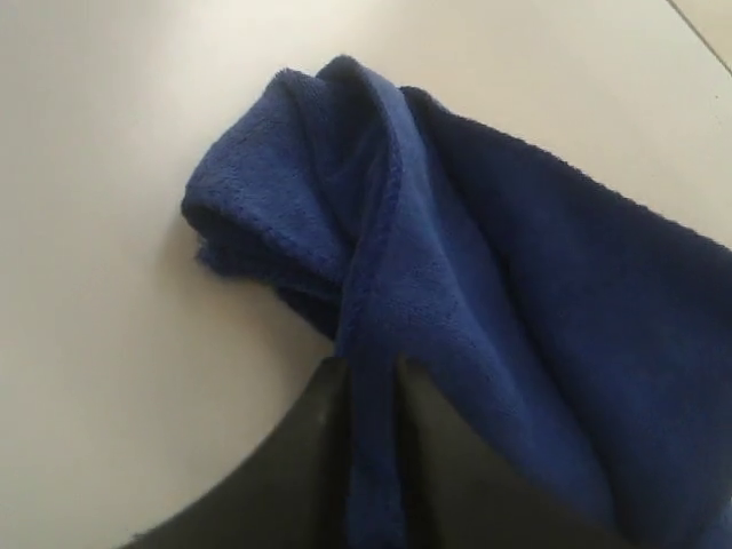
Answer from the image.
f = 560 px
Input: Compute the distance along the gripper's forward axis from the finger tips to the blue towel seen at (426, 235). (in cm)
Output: 5.4 centimetres
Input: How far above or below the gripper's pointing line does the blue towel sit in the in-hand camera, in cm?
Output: 1.8 centimetres up
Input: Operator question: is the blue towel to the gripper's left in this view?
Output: no
